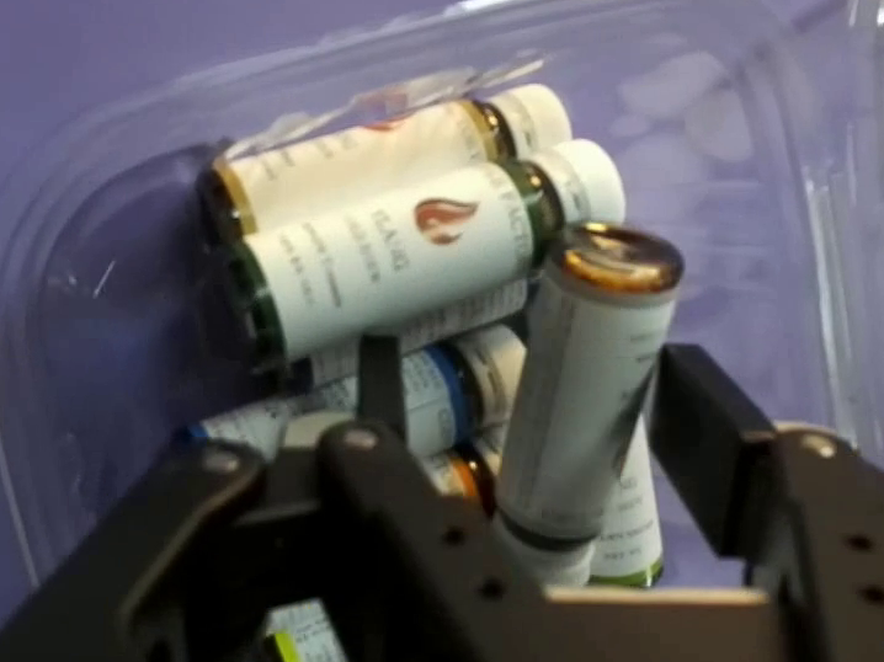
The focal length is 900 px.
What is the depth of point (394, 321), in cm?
16.7
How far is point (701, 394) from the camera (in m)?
0.146
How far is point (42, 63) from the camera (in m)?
0.172
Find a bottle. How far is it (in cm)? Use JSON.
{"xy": [280, 186], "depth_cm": 17.1}
